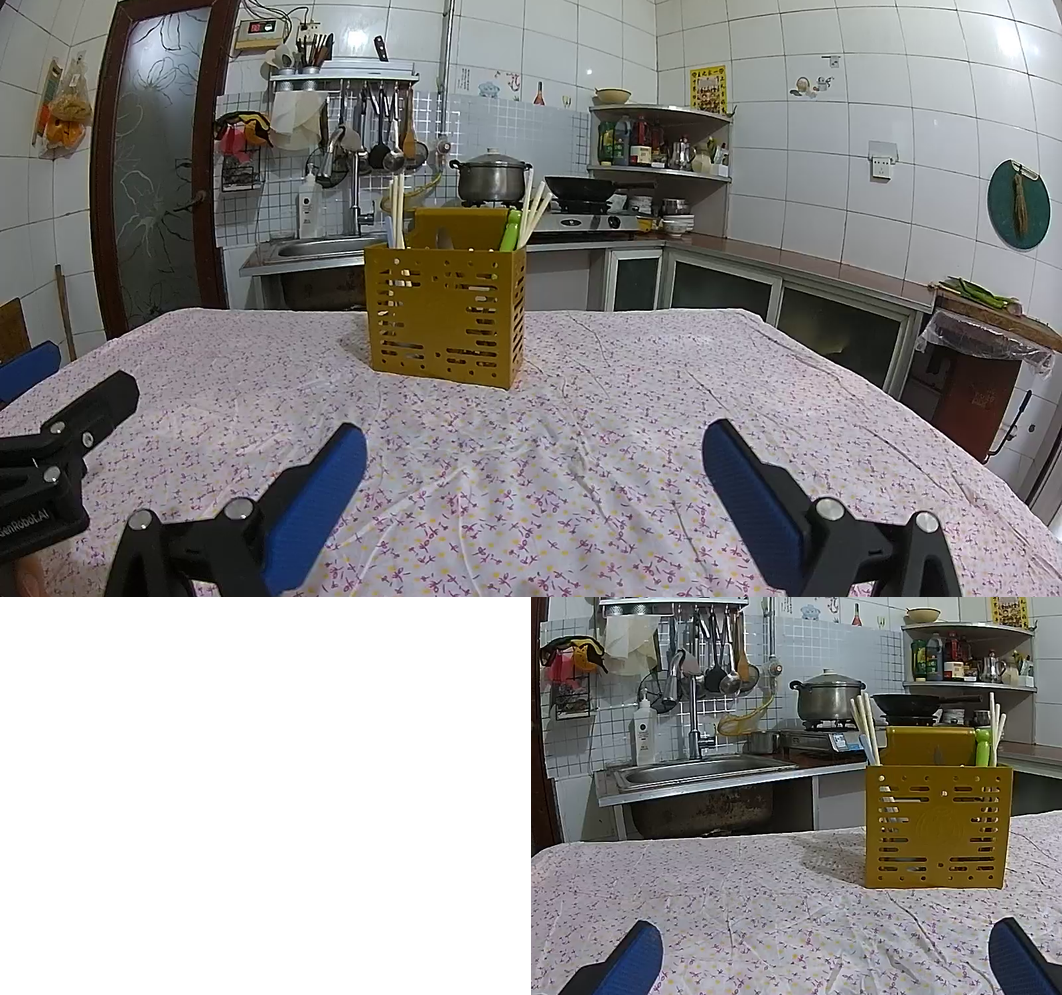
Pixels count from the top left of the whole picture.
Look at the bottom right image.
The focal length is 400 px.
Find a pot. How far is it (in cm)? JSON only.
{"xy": [827, 696], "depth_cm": 138.1}
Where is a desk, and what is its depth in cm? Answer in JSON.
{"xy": [759, 950], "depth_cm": 30.4}
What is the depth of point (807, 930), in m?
0.332
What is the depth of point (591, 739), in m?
1.290
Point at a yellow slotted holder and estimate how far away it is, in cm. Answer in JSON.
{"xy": [937, 825], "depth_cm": 39.0}
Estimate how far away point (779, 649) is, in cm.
162.8
